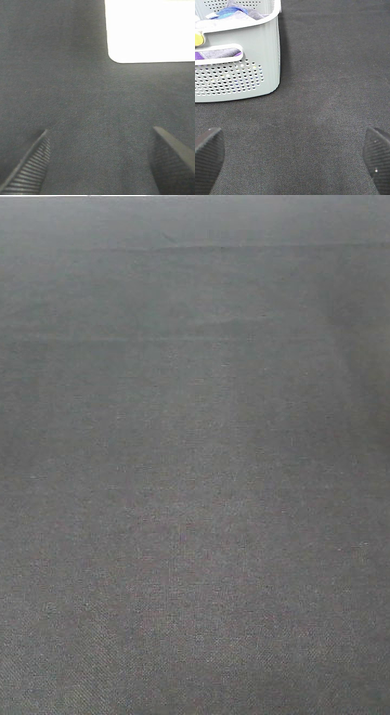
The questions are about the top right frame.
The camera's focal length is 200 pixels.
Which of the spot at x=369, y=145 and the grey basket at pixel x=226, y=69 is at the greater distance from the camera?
The grey basket at pixel x=226, y=69.
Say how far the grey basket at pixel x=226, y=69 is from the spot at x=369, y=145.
0.276 metres.
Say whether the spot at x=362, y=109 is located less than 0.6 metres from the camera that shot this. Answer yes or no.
Yes.
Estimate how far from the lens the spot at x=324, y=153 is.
0.338 metres.
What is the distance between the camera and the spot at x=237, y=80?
0.355 metres.
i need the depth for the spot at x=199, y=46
0.287 metres.
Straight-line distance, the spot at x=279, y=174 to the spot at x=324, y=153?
0.081 metres.
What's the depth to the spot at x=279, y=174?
0.322 metres.
